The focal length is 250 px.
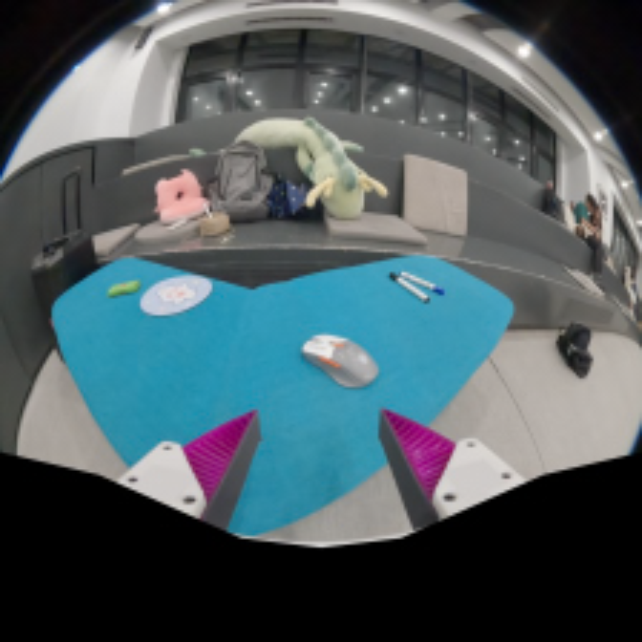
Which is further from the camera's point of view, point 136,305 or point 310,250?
point 310,250

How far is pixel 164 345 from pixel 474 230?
1853 mm

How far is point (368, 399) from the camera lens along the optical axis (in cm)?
34.9

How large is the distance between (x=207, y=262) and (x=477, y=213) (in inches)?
66.29

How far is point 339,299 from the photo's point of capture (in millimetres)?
582

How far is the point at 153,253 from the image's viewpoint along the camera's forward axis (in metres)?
0.82

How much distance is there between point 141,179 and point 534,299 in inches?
99.88

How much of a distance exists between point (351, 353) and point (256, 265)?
66.0cm

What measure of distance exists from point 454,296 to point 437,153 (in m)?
1.76

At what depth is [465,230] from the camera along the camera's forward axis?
1.36 m

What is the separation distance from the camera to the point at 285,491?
230mm

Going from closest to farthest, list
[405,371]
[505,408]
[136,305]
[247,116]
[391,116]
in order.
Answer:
1. [405,371]
2. [136,305]
3. [505,408]
4. [247,116]
5. [391,116]

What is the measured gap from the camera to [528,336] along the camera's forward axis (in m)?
1.22

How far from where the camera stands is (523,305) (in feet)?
3.64

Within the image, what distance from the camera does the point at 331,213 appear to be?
1.14 meters

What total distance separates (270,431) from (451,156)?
7.789ft

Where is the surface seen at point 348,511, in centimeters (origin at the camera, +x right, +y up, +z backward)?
(7.3, -51.6, -52.4)

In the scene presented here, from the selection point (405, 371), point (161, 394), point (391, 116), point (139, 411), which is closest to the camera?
point (139, 411)

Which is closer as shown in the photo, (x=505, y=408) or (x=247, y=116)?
(x=505, y=408)

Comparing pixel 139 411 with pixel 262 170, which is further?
pixel 262 170

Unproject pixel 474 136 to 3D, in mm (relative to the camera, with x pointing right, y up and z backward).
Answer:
(2146, 2578, -2226)

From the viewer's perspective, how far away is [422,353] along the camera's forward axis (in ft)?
1.44

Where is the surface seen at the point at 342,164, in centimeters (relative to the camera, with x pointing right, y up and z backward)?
(9.5, 69.3, -96.4)
